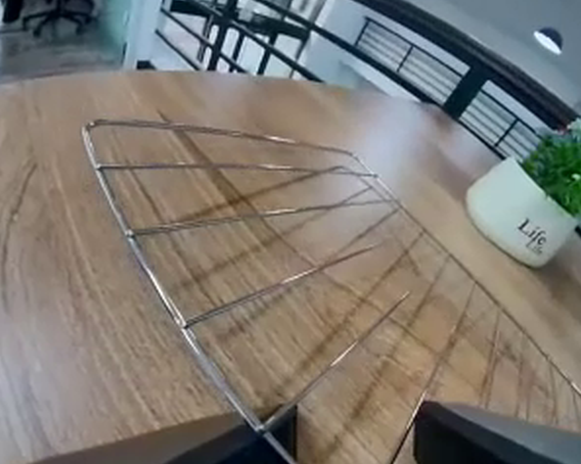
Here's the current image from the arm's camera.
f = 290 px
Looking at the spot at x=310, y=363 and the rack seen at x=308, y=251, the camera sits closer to the spot at x=310, y=363.
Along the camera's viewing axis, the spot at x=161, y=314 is 117 millimeters out.
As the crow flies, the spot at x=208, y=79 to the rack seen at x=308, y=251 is 223 millimeters.
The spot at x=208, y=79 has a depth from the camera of 287 millimeters.
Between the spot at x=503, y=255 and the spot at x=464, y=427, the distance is 268 millimeters.
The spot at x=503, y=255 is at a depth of 258 millimeters.
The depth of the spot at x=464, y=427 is 61 millimeters.
